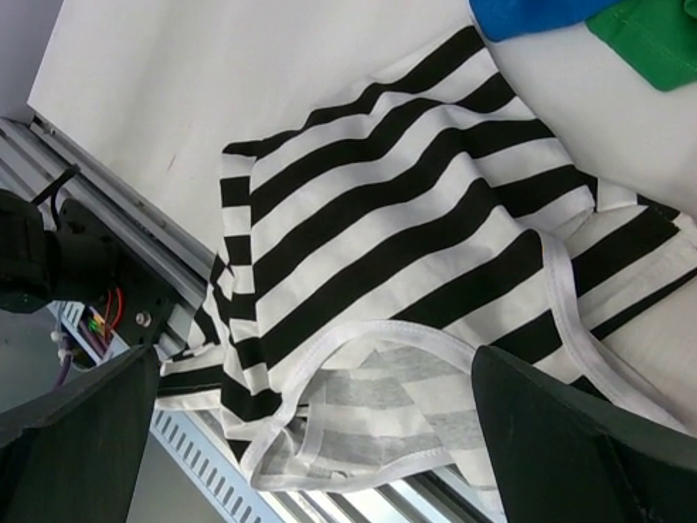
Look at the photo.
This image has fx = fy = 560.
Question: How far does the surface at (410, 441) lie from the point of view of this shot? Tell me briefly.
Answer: Depth: 348 mm.

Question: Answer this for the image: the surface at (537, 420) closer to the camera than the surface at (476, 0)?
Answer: Yes.

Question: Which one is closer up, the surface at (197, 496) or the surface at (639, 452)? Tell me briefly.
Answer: The surface at (639, 452) is closer.

